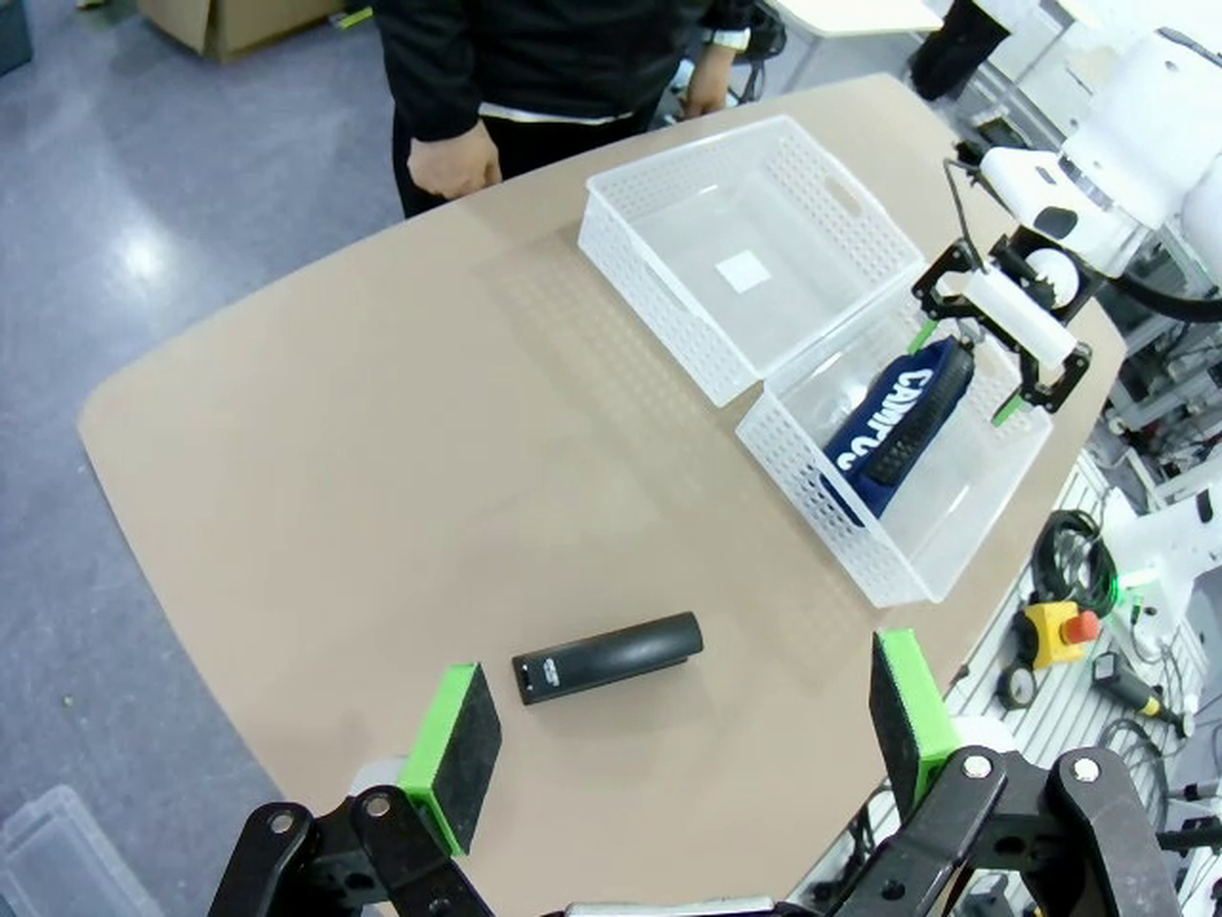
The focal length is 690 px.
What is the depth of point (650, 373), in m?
0.56
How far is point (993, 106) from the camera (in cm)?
263.6
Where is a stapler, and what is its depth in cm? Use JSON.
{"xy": [608, 658], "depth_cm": 41.6}
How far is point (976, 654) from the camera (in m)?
0.73
